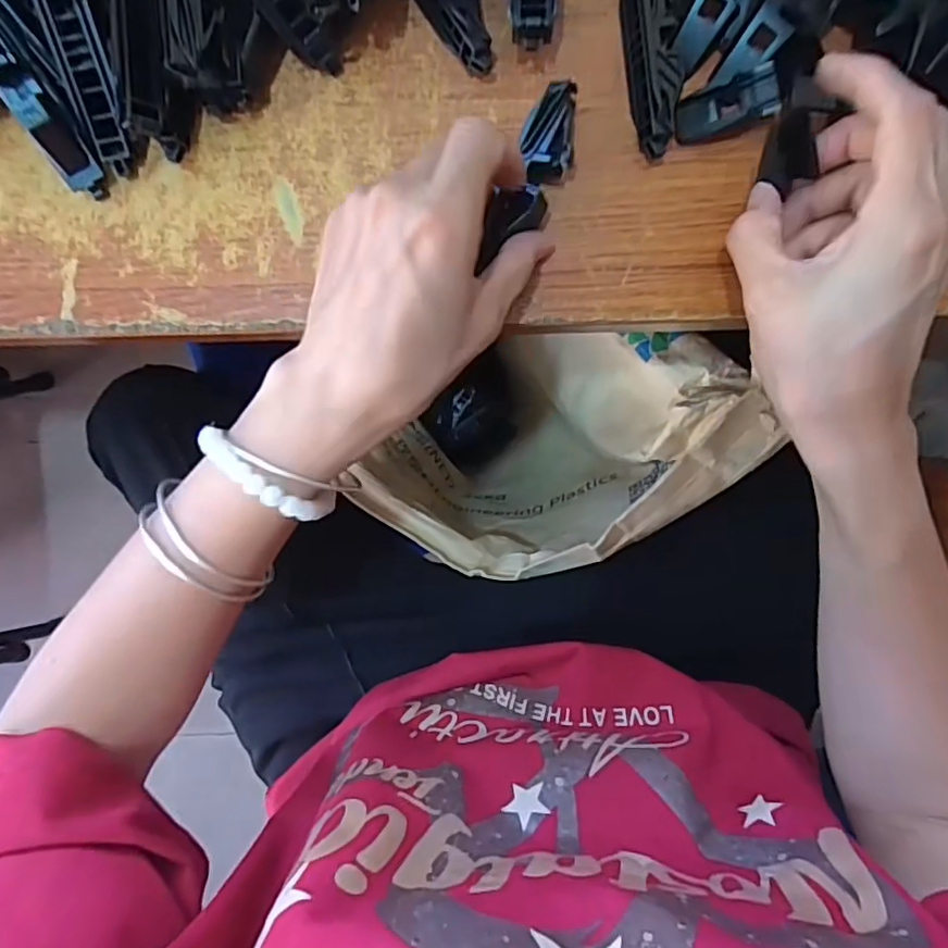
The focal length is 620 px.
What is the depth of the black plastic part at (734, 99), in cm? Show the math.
Opposite edges: (674, 129), (779, 90)
Real size ≈ 4.7 cm
Size in pixels = √((779 − 674)² + (129 − 90)²) = 112 px
Distance from the camera = focal length × real size / size in pixels = 620 × 4.7 / 112 = 26.0 cm
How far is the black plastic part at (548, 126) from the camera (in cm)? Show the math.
Opposite edges: (549, 83), (544, 185)
Real size ≈ 4.3 cm
Size in pixels = √((549 − 544)² + (185 − 83)²) = 102 px
Distance from the camera = focal length × real size / size in pixels = 620 × 4.3 / 102 = 26.1 cm
